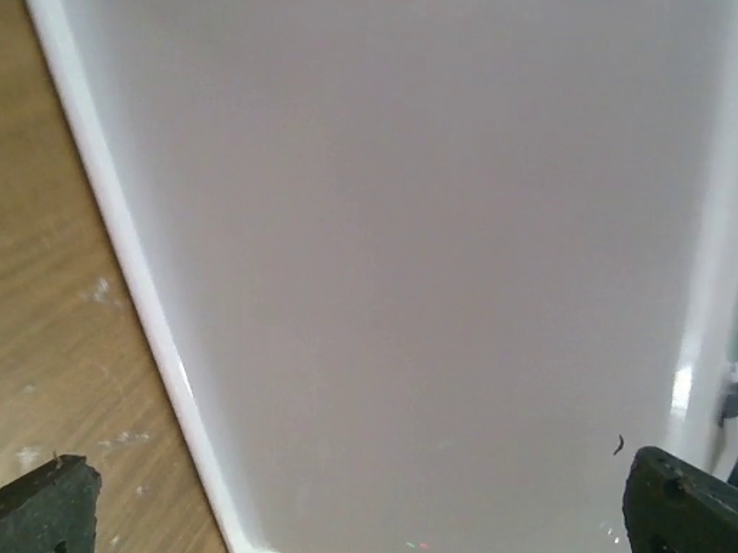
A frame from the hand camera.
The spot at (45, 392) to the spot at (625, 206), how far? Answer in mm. 140 millimeters.
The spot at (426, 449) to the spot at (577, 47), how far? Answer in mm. 115 millimeters.
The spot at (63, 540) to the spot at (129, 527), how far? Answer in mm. 89 millimeters.
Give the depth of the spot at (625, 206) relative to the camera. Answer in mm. 119 millimeters.
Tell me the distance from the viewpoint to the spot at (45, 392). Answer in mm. 133 millimeters.
